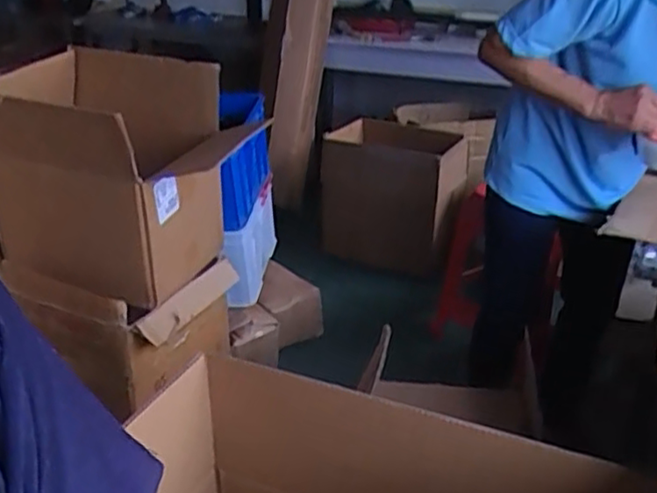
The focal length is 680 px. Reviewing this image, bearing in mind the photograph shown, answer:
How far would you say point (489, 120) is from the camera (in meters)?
2.706

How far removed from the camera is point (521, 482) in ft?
2.616

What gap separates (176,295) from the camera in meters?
1.520

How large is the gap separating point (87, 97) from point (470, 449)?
3.998 feet

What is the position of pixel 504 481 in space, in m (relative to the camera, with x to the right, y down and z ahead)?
(0.209, 0.278, 0.809)

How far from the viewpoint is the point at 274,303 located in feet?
6.819

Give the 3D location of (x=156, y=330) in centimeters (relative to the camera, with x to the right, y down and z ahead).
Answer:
(-35.7, 17.4, 142.1)

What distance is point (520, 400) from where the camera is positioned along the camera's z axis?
4.414 ft

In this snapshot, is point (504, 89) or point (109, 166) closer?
point (109, 166)

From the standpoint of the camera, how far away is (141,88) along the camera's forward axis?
158.3cm

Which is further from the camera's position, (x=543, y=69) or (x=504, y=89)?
(x=504, y=89)

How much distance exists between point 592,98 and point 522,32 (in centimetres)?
16.2

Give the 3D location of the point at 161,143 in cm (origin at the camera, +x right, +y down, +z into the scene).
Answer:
(-38.1, -23.6, 156.5)

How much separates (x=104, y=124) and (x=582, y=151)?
0.886 m

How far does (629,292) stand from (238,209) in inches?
45.90

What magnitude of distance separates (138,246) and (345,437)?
26.86 inches

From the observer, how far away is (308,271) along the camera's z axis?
278.8cm

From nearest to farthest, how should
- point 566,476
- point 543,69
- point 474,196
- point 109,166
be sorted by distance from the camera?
1. point 566,476
2. point 543,69
3. point 109,166
4. point 474,196

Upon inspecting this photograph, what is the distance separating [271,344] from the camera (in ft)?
6.262

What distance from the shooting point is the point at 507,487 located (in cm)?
81.0

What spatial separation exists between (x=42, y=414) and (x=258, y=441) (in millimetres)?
738

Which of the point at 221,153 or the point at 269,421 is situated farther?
the point at 221,153

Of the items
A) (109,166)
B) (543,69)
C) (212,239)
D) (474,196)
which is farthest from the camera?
(474,196)
